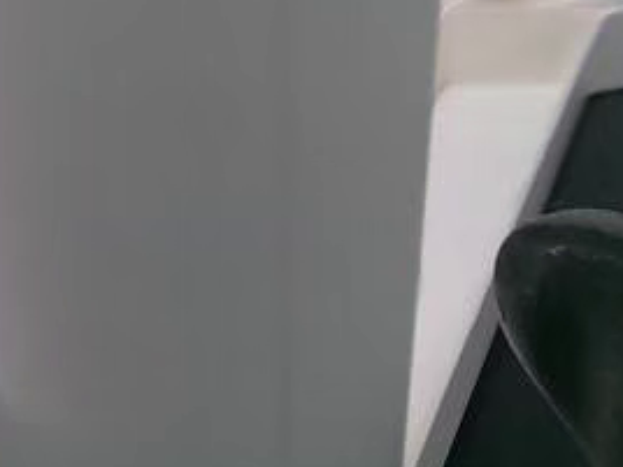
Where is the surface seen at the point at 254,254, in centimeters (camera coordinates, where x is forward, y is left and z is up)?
(6.5, 0.4, -0.1)

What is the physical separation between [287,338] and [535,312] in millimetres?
33

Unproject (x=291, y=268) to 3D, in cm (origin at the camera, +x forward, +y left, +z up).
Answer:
(6.7, 0.2, -0.2)

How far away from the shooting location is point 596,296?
0.287 ft

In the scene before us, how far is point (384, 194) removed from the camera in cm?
7.1

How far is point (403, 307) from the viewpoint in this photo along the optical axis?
81 millimetres

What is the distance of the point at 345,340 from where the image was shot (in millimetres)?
74

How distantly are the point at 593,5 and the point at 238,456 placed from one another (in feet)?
1.05

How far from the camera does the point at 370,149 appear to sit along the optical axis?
0.07 metres

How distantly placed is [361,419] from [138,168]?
0.104 ft

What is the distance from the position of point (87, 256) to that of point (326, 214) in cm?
1.7

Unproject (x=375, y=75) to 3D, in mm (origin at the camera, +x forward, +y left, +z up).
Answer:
(65, -4, 11)

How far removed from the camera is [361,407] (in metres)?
0.08

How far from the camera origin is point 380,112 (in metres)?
0.07

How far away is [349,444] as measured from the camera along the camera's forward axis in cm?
8.0

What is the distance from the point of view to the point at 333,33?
0.06m

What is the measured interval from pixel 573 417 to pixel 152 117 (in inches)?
1.97
